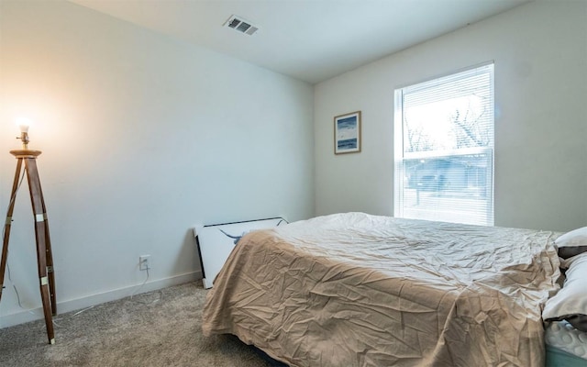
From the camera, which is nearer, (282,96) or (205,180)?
(205,180)

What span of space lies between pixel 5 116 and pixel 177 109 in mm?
1189

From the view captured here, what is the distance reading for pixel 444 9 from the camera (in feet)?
7.20

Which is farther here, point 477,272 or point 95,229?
point 95,229

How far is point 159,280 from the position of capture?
2496 millimetres

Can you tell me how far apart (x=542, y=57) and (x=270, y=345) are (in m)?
2.86

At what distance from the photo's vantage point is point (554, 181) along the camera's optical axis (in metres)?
2.04

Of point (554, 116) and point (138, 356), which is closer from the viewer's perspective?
point (138, 356)

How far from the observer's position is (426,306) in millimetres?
880

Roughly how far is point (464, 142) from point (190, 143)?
8.96 feet

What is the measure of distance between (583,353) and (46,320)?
250 centimetres

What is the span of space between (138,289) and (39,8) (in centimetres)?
236

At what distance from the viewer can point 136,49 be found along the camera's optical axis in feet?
7.77

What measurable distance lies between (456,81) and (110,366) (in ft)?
11.5

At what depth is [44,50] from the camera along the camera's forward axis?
78.0 inches

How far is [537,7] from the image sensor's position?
2.07 metres

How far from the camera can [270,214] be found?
339 centimetres

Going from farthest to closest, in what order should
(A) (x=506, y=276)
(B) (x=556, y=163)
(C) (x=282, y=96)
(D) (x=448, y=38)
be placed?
1. (C) (x=282, y=96)
2. (D) (x=448, y=38)
3. (B) (x=556, y=163)
4. (A) (x=506, y=276)

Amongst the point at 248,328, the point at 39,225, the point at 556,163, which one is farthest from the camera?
the point at 556,163

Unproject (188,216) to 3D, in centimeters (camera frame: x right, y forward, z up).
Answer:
(-108, 269, -34)

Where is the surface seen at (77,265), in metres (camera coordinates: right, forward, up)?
(-1.74, 2.11, -0.66)

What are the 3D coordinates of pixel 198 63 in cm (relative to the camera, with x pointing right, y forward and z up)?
(-100, 274, 126)

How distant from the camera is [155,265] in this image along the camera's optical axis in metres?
2.48
